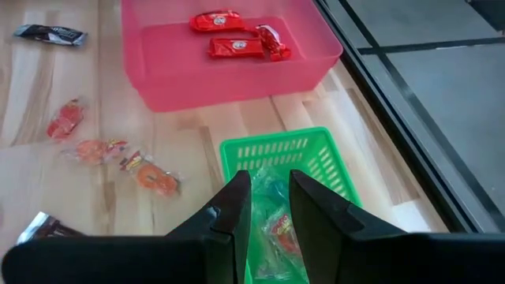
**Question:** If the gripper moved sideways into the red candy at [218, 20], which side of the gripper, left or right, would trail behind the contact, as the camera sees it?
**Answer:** right

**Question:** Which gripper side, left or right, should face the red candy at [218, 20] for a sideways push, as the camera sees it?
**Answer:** left

